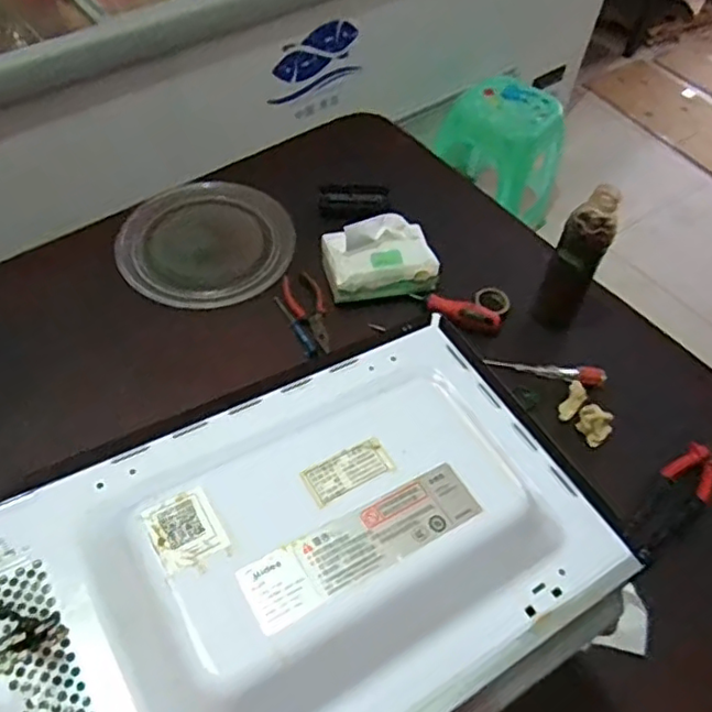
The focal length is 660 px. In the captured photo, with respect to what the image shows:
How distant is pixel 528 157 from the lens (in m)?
1.741

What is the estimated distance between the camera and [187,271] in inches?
37.79

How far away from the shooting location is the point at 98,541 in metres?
0.375

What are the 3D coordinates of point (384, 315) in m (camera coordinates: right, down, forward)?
(0.038, -0.055, 0.882)

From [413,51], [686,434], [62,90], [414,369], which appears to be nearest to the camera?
[414,369]

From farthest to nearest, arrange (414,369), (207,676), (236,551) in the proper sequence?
(414,369) → (236,551) → (207,676)

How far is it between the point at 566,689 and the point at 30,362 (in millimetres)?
767

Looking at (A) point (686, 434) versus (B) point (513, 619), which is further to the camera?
(A) point (686, 434)

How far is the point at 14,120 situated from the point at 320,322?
0.964 metres

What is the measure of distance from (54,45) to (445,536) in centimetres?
142.3

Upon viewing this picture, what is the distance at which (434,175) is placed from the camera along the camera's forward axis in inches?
41.18

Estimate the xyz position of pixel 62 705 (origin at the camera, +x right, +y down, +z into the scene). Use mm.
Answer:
(-147, 175, 329)

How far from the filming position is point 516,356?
2.937 feet

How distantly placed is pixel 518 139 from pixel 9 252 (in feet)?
4.151

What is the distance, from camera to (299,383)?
46.9cm

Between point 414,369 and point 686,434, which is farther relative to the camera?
point 686,434

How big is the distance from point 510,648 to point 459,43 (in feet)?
6.090

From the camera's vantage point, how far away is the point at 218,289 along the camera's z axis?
91.5 centimetres

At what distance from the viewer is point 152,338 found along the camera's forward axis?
2.902 feet

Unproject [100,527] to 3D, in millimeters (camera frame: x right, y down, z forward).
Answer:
(-147, 99, 379)

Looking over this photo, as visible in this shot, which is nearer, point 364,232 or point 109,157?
point 364,232

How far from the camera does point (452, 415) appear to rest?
0.437 meters

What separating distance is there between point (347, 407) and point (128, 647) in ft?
0.622
